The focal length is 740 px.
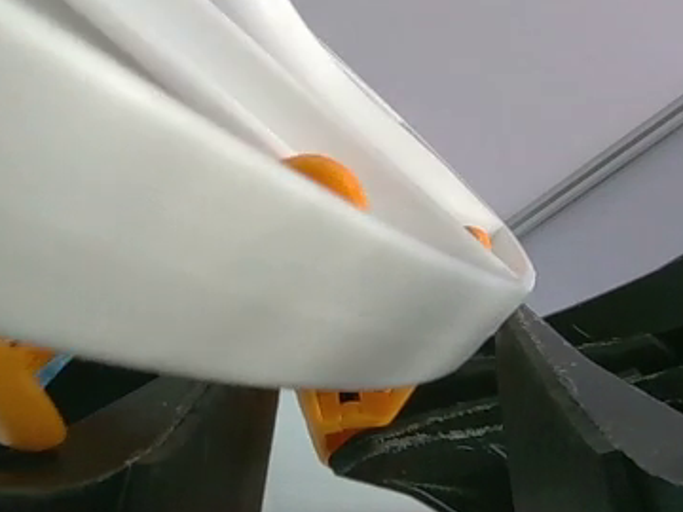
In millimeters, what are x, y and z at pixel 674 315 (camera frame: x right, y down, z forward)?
(66, 12, 147)

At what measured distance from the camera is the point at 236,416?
11.4cm

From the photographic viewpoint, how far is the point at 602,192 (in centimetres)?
99.6

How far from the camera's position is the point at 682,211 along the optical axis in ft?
2.99

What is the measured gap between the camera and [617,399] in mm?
94

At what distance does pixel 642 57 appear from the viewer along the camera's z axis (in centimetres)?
83.2

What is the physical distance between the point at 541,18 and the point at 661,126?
28.8 centimetres

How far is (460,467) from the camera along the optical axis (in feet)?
0.46

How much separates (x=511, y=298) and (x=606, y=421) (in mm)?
29

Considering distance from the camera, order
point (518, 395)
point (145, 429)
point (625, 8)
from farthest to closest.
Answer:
point (625, 8)
point (518, 395)
point (145, 429)

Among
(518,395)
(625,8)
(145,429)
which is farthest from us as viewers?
(625,8)

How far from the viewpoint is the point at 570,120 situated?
0.90 meters

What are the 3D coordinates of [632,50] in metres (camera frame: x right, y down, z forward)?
(0.327, -0.234, 0.819)

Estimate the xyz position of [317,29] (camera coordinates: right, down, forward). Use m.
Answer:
(-0.024, -0.214, 0.697)

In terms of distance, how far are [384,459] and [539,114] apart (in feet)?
2.63

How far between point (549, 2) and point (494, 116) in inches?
6.22

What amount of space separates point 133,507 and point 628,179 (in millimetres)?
992

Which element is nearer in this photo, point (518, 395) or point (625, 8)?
point (518, 395)

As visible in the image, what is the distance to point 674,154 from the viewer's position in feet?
3.07

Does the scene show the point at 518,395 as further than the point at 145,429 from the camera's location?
Yes

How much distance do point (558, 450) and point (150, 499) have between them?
4.9 centimetres

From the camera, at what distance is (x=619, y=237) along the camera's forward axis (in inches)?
37.86
